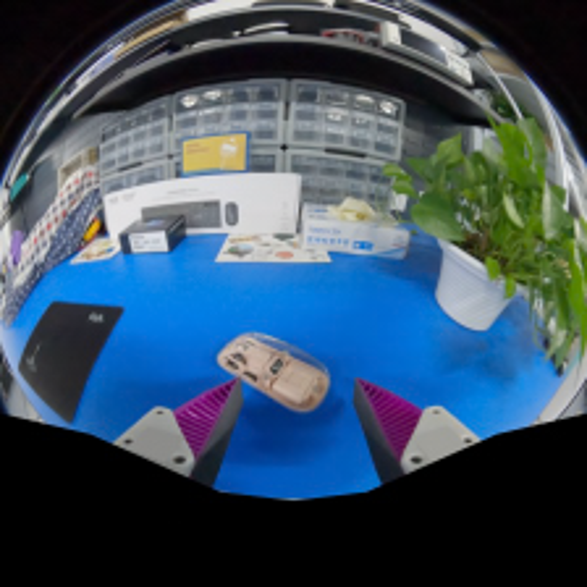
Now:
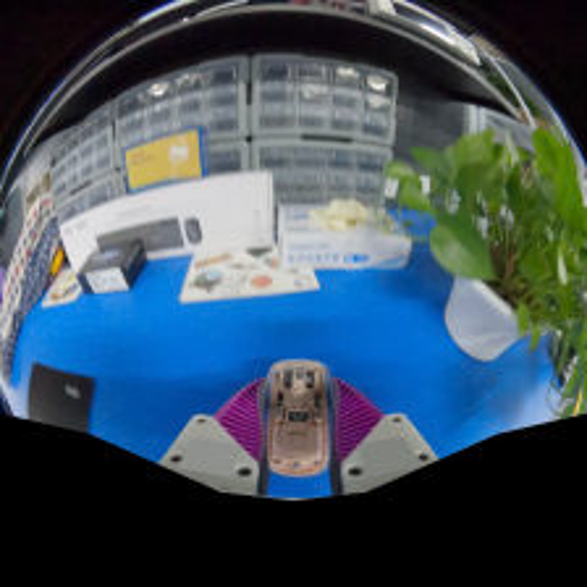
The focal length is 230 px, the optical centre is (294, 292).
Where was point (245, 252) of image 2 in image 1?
[272, 237]
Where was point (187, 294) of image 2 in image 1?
[221, 258]
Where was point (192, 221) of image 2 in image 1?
[232, 205]
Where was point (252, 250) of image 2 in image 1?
[278, 235]
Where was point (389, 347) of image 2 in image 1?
[384, 304]
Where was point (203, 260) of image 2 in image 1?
[236, 238]
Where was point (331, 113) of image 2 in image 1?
[350, 132]
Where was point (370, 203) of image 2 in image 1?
[379, 208]
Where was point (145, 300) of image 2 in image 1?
[184, 259]
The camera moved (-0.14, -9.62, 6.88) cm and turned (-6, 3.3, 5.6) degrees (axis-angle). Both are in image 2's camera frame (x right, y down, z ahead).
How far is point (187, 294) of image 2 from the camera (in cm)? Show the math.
Match in image 1: (221, 258)
Lens distortion: too large to triangulate
Depth by eye ≈ 32.5 cm
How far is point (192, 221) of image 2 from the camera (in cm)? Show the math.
Match in image 1: (232, 205)
Lens distortion: too large to triangulate
Depth by eye ≈ 36.6 cm
